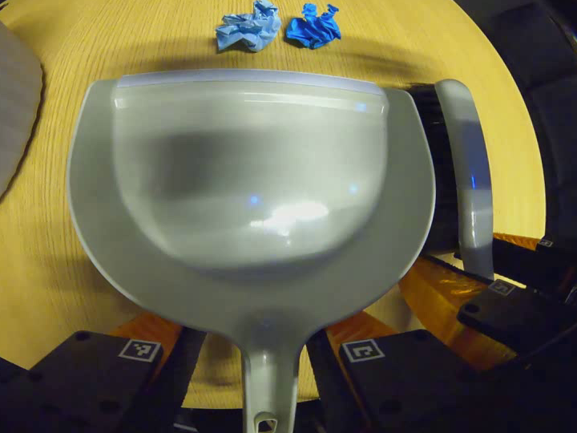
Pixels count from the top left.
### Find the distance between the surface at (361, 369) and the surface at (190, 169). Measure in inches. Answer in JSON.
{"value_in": 6}

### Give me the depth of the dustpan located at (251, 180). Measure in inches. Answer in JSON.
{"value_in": 6}

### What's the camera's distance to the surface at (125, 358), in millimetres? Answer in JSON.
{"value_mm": 62}

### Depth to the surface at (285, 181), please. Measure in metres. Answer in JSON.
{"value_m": 0.15}

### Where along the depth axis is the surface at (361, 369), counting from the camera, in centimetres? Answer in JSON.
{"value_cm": 7}

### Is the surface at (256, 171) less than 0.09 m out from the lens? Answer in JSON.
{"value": false}

